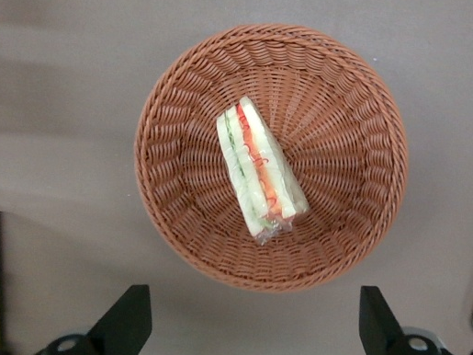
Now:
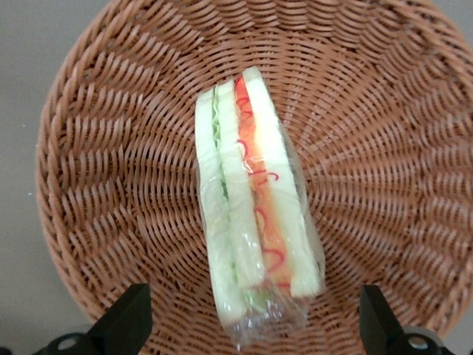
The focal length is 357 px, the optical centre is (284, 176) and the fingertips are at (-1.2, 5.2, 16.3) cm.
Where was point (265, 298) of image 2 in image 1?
[271, 221]
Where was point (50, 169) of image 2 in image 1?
[145, 178]
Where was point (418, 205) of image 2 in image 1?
[364, 157]
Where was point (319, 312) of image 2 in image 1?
[316, 234]
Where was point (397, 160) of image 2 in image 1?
[345, 132]
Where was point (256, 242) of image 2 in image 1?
[261, 195]
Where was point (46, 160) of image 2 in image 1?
[141, 173]
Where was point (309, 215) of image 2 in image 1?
[292, 176]
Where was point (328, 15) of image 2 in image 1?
[282, 55]
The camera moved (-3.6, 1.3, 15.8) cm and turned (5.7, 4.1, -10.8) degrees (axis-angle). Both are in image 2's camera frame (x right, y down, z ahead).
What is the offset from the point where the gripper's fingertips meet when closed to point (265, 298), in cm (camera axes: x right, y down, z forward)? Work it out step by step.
Same point in image 1: (271, 221)
Lens distortion: small
Without the rotation = (271, 221) rotated by (-5.7, -4.1, 10.8) degrees = (233, 252)
Disparity in y = 252 − 298 = -46 px
Pixels from centre = 252 − 176 = 76 px
Depth = (focal length × move down − pixels from centre × move ahead) ÷ disparity = (357 × 1.3 − 76 × 15.8) ÷ (-46) = (464.1 − 1200.8) ÷ (-46) = -736.7 ÷ (-46) = 16.0 cm
Right of the camera = (x − centre x) × depth ÷ focal length = (265 − 284) × 16.0 ÷ 357 = -0.9 cm
Down from the camera = (y − centre y) × depth ÷ focal length = (298 − 176) × 16.0 ÷ 357 = 5.5 cm
Offset = (right, down, depth) − fingertips = (-0.9, 5.5, 16.0) − (-1.2, 5.2, 16.3) = (0.3, 0.3, -0.3) cm
Between the fingers? yes
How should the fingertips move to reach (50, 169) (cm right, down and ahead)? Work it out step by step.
Same point in image 1: (145, 178)
Lens distortion: small
Without the rotation = (145, 178) rotated by (-5.7, -4.1, 10.8) degrees = (113, 185)
Disparity in x = 113 − 50 = 63 px
Pixels from centre = 113 − 284 = -171 px
Depth = (focal length × move right − pixels from centre × move ahead) ÷ disparity = (357 × (-3.6) − (-171) × 15.8) ÷ 63 = (-1285.2 − (-2701.8)) ÷ 63 = 1416.6 ÷ 63 = 22.5 cm
Right of the camera = (x − centre x) × depth ÷ focal length = (50 − 284) × 22.5 ÷ 357 = -14.7 cm
Down from the camera = (y − centre y) × depth ÷ focal length = (169 − 176) × 22.5 ÷ 357 = -0.4 cm
Offset = (right, down, depth) − fingertips = (-14.7, -0.4, 22.5) − (-1.2, 5.2, 16.3) = (-13.5, -5.6, 6.2) cm
Between the fingers? no
